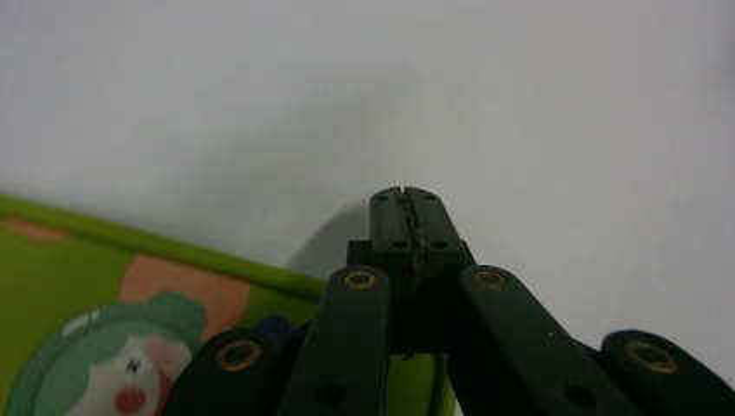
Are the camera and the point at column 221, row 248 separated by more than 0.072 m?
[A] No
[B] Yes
[B]
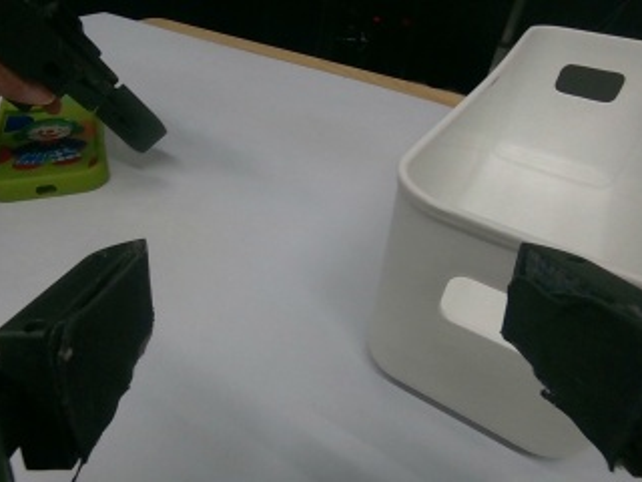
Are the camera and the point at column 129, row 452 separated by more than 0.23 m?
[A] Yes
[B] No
[B]
